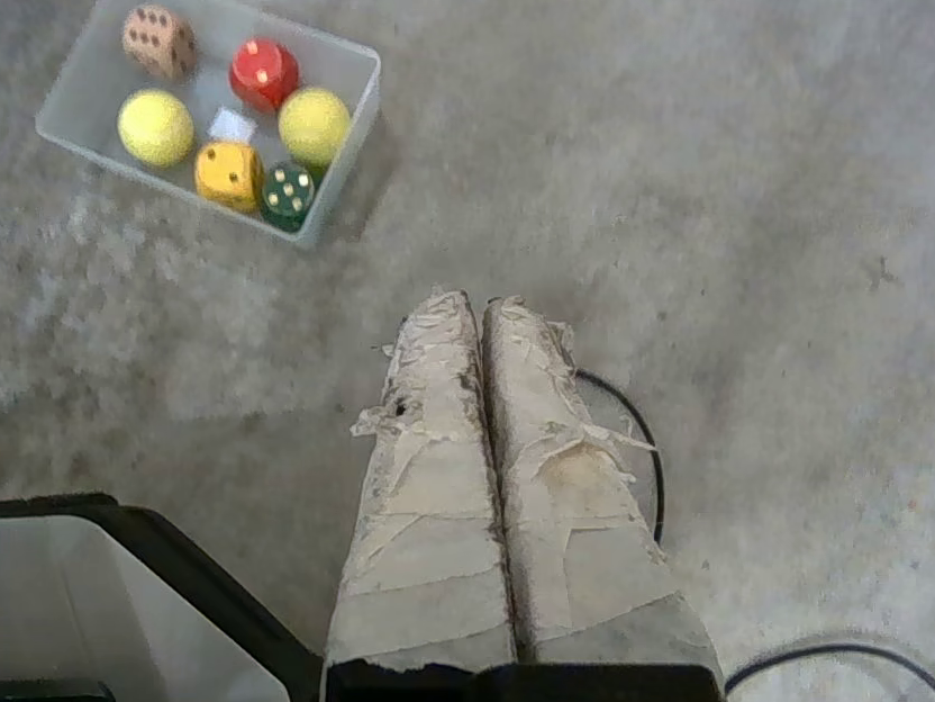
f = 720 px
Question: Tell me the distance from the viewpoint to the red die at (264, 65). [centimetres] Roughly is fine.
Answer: Seen from the camera, the red die at (264, 65) lies at a depth of 65 centimetres.

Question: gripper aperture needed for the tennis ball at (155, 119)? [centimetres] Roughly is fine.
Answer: The width of the tennis ball at (155, 119) is 7 centimetres.

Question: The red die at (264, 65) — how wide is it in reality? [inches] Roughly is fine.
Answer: From the image, the width of the red die at (264, 65) is estimated at 2 inches.

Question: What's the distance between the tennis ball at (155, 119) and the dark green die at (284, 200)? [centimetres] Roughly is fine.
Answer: Going straight from the tennis ball at (155, 119) to the dark green die at (284, 200) covers 14 centimetres.

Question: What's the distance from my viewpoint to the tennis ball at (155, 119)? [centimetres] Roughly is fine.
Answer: The tennis ball at (155, 119) is at a depth of 64 centimetres.

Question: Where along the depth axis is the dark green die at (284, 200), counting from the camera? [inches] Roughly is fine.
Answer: The z-distance from the camera to the dark green die at (284, 200) is 25 inches.

